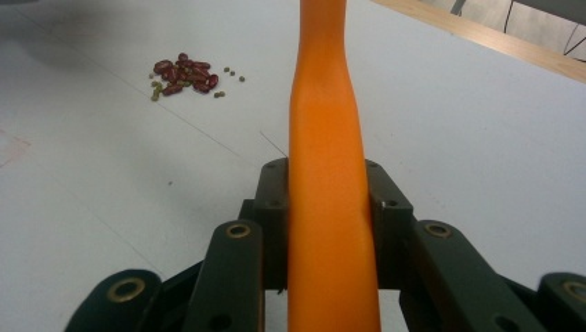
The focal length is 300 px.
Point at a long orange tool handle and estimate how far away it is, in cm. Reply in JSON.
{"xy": [332, 266], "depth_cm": 7.4}
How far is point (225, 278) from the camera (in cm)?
5.6
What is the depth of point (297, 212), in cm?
8.3
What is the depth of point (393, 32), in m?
0.35
